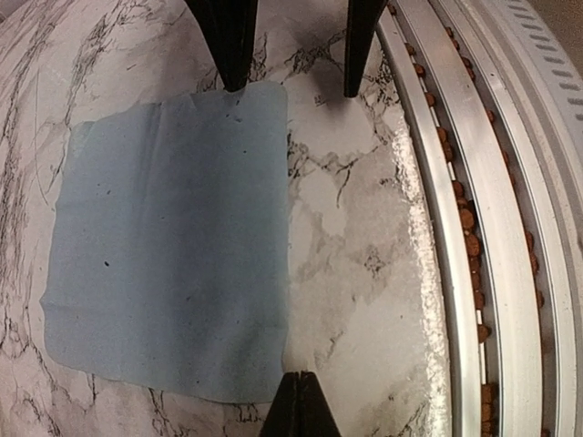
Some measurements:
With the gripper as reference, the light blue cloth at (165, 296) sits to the left.
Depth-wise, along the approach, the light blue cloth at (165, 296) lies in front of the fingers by 3.0 cm.
